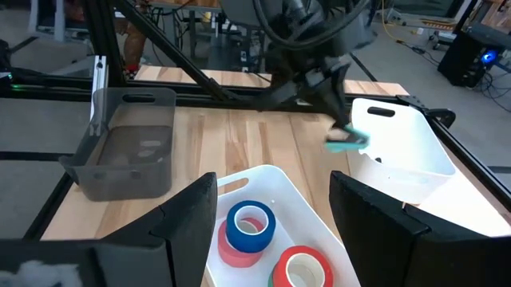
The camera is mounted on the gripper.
Which way the grey bin seen at (131, 151) moves to reach the red roll seen at (304, 268), left or right in the image: right.
Against the red roll seen at (304, 268), in depth from the camera, the grey bin seen at (131, 151) is farther.
the location of the grey bin seen at (131, 151) relative to the blue roll seen at (249, 222), in camera left/right, up/down, forward/back: 212 mm left, 84 mm up and 130 mm forward
Left/right direction to push the grey bin seen at (131, 151) to the white tray seen at (281, 179): right.
